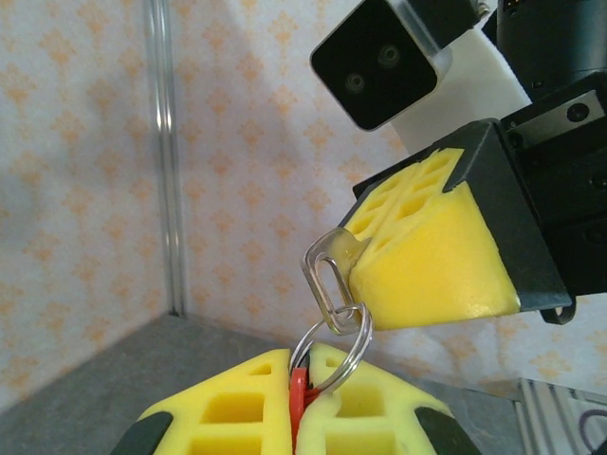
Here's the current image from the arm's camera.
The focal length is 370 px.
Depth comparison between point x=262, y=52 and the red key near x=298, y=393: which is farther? Point x=262, y=52
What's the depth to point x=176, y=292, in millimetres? ~881mm
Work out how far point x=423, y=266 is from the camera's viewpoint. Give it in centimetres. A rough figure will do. ~9cm
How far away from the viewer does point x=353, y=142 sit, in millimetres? ~669mm
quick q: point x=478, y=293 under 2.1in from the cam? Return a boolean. False
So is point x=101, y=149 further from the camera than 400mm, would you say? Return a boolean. True
